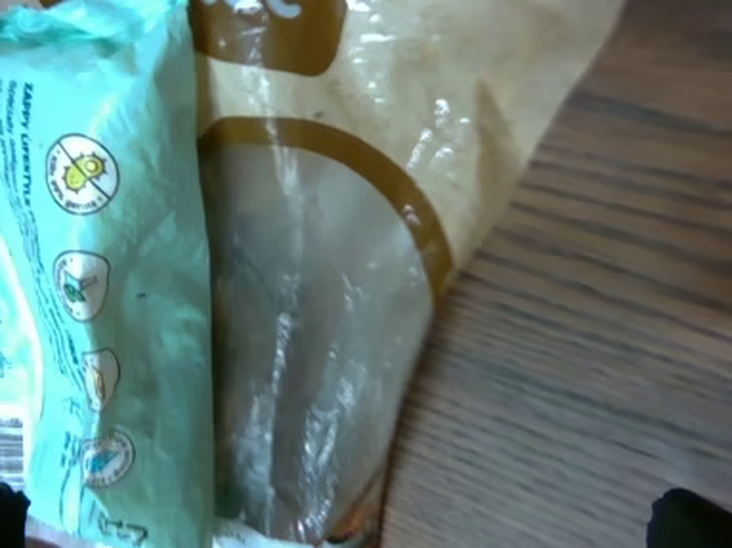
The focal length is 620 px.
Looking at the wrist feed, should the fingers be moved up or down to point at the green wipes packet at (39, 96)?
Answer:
Up.
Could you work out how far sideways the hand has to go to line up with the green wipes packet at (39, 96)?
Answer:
Left by 2.0 inches.
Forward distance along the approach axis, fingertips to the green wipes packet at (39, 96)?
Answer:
1.3 inches.
